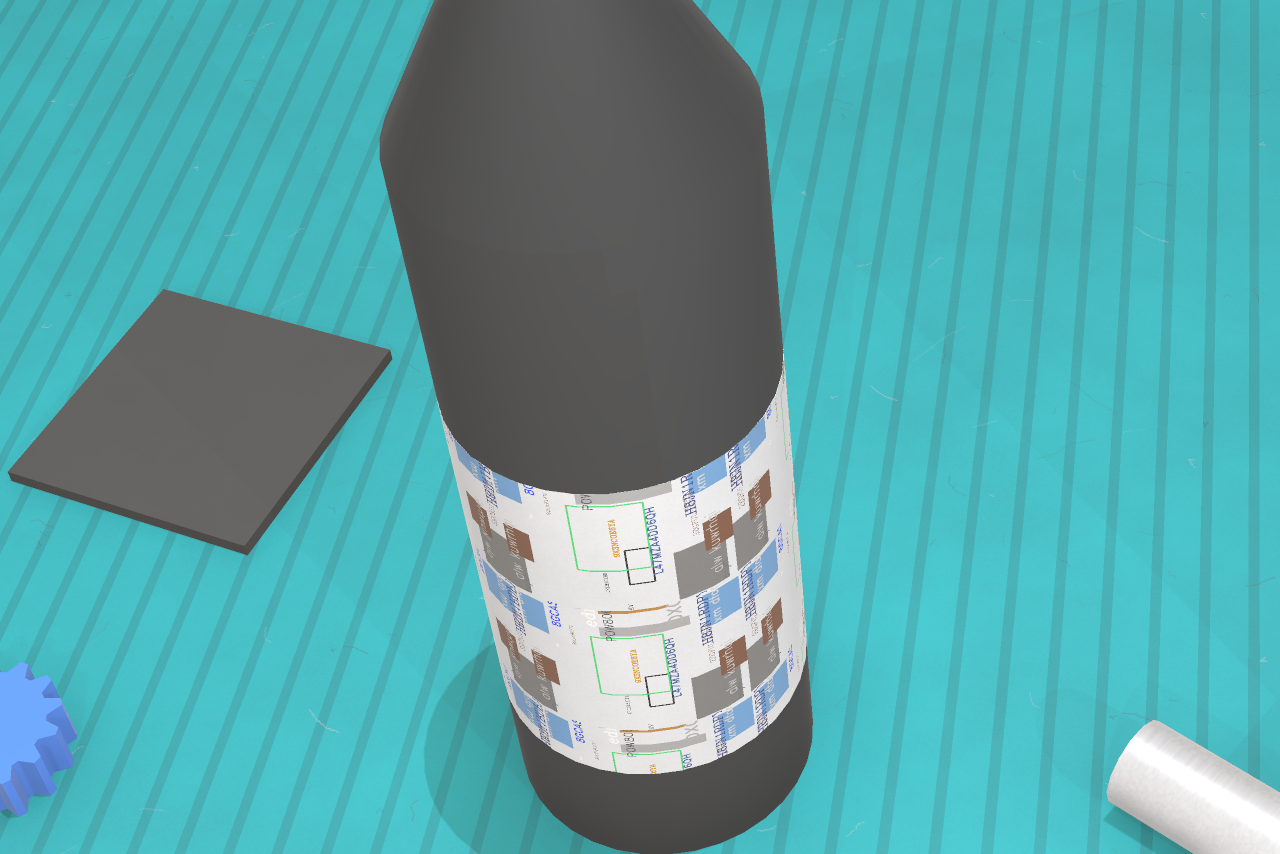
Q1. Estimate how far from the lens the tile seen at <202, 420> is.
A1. About 78.6 centimeters

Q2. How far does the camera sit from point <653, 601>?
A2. About 56.7 centimeters

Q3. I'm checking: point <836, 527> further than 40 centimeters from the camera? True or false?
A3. True

